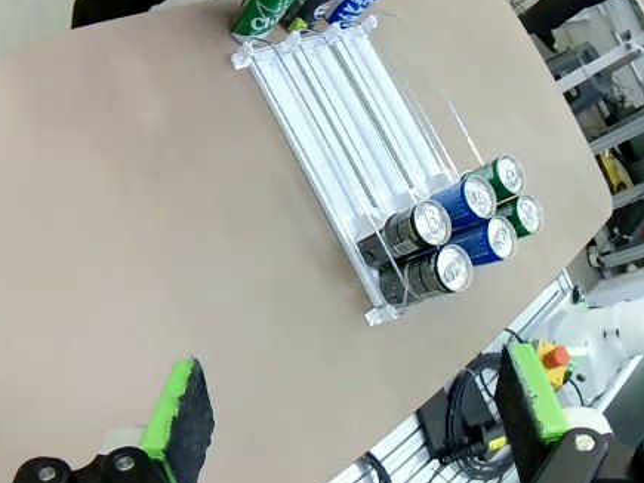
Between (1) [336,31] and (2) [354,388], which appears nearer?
(2) [354,388]

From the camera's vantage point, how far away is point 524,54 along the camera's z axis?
1.010 meters

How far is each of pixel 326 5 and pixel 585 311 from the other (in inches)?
31.30

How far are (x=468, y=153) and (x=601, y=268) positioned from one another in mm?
2090

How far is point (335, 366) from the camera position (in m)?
0.619

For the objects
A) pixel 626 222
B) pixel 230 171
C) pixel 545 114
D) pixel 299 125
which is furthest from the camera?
pixel 626 222

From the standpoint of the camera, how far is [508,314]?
784 mm

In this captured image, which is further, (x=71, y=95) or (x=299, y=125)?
(x=299, y=125)

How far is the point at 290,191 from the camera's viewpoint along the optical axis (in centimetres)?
64.7

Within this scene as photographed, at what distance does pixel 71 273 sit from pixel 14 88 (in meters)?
0.218

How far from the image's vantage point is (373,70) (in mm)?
762

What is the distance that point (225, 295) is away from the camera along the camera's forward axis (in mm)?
574

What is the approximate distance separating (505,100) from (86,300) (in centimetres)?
78.3

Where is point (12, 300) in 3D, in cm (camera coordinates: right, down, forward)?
(-30.1, 5.8, 45.9)

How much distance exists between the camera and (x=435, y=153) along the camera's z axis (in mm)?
784

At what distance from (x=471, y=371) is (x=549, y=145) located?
1.494ft

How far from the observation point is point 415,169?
2.472 feet

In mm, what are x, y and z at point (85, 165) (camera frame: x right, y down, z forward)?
(-253, -81, 529)

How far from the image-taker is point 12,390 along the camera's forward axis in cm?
43.9

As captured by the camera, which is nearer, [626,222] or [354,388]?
[354,388]

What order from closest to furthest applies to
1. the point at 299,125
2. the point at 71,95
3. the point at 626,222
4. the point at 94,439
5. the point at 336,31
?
1. the point at 94,439
2. the point at 71,95
3. the point at 299,125
4. the point at 336,31
5. the point at 626,222

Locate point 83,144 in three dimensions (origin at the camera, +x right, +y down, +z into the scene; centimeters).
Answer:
(-25.7, -10.4, 53.2)

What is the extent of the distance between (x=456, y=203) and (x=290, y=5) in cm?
31.2
